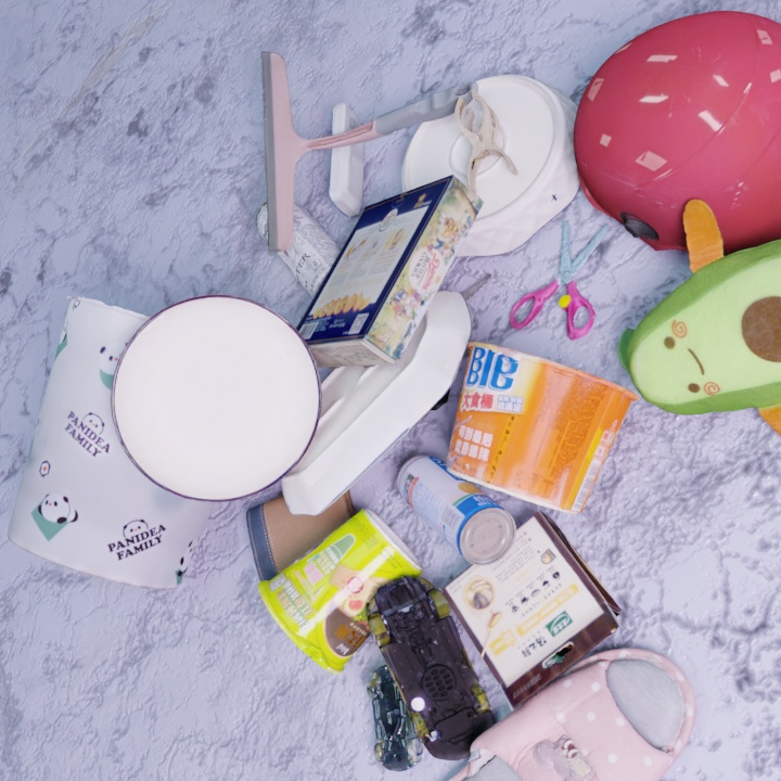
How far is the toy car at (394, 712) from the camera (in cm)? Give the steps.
Opposite edges: (373, 671), (411, 767)
Real size across the line of sight ≈ 9.1 cm
Size in the image = √((411 - 373)² + (767 - 671)²) = 103 px
Focal length ≈ 1000 px
Depth = focal length · real size / size in the image = 1000 · 9.1 / 103 = 88.3 cm
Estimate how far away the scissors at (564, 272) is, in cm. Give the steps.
Opposite edges: (599, 228), (585, 334)
Real size across the line of sight ≈ 10.2 cm
Size in the image = √((599 - 585)² + (334 - 228)²) = 107 px
Depth = focal length · real size / size in the image = 1000 · 10.2 / 107 = 95.3 cm
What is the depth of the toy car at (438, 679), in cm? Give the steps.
Opposite edges: (391, 580), (464, 757)
Real size across the line of sight ≈ 16.4 cm
Size in the image = √((464 - 391)² + (757 - 580)²) = 191 px
Depth = focal length · real size / size in the image = 1000 · 16.4 / 191 = 85.9 cm
